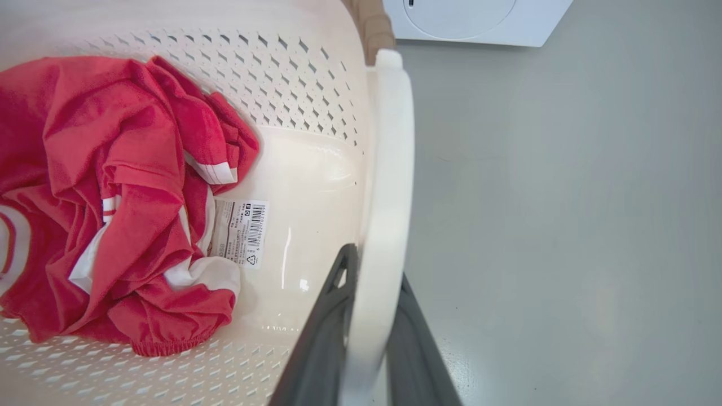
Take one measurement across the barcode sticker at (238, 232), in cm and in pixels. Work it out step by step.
Real size ≈ 4.9 cm
Endpoints: (235, 262), (242, 201)
Apparent size = √((242 − 235)² + (262 − 201)²) = 61 px
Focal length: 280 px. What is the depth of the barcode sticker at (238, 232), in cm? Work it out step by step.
Distance from the camera = focal length × real size / apparent size = 280 × 4.9 / 61 = 22.5 cm
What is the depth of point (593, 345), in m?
0.188
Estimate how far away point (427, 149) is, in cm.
23.0
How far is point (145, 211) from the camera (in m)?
0.167
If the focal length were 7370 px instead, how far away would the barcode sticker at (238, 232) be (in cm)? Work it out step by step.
Distance from the camera = focal length × real size / apparent size = 7370 × 4.9 / 61 = 592.0 cm
